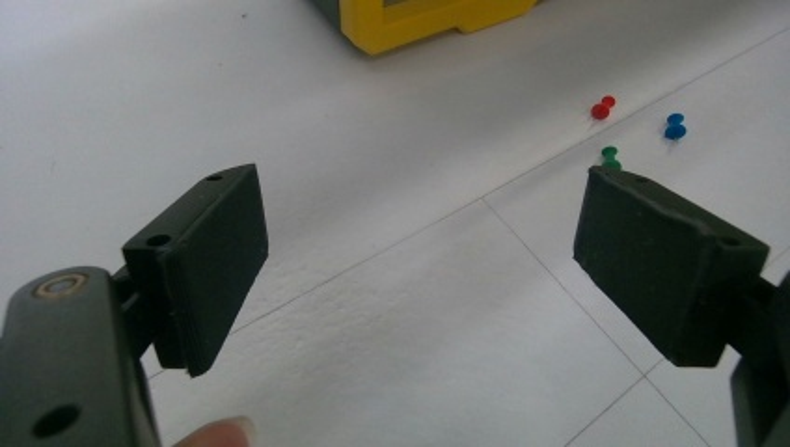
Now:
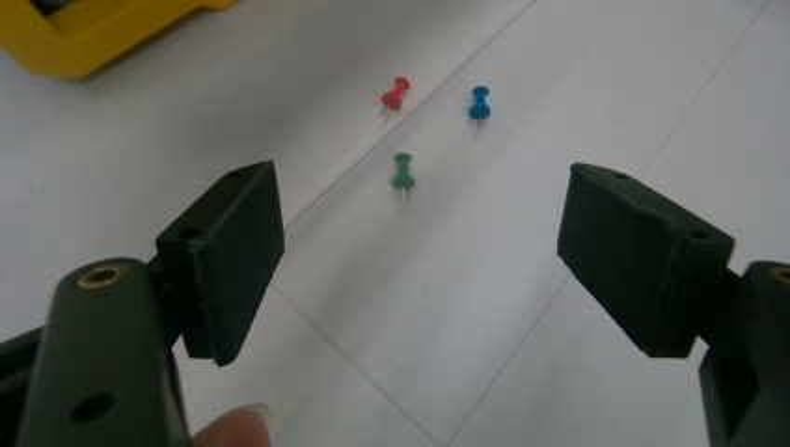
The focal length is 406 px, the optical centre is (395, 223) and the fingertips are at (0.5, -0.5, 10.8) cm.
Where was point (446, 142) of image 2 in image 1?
[641, 151]
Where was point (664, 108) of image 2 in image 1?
out of view
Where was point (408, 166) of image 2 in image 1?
[614, 157]
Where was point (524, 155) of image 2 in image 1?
[715, 172]
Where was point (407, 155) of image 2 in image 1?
[614, 149]
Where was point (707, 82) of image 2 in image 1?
out of view
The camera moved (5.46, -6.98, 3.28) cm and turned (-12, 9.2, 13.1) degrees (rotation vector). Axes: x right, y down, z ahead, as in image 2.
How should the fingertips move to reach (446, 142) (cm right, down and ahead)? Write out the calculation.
Match in image 1: (641, 151)
Lens distortion: small
With the camera's turn undone = (641, 151) rotated by (12, -9.2, -13.1) degrees = (542, 21)
Parallax in y = 21 - 142 = -121 px
Pixels from centre = 21 - 223 = -202 px
Depth = (focal length * move down - pixels from centre * move ahead) / parallax = (406 * (-6.98) - (-202) * 3.28) / (-121) = (-2833.88 - (-662.56)) / (-121) = -2171.32 / (-121) = 17.9 cm
Right of the camera = (x - centre x) * depth / focal length = (446 - 395) * 17.9 / 406 = 2.2 cm
Down from the camera = (y - centre y) * depth / focal length = (142 - 223) * 17.9 / 406 = -3.6 cm
From the fingertips = (right, down, depth) - fingertips = (2.2, -3.6, 17.9) - (0.5, -0.5, 10.8) = (1.7, -3.1, 7.1) cm
Between the fingers? no
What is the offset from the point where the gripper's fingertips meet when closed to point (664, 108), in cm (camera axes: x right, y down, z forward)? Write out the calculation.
Match in image 1: out of view, so can't triangulate
Depth ≈ 19.0 cm
Right of the camera = (x - centre x) * depth / focal length = (664 - 395) * 19.0 / 406 = 12.6 cm
Down from the camera = (y - centre y) * depth / focal length = (108 - 223) * 19.0 / 406 = -5.4 cm
From the fingertips = (right, down, depth) - fingertips = (12.6, -5.4, 19.0) - (0.5, -0.5, 10.8) = (12.1, -4.9, 8.2) cm
Between the fingers? no
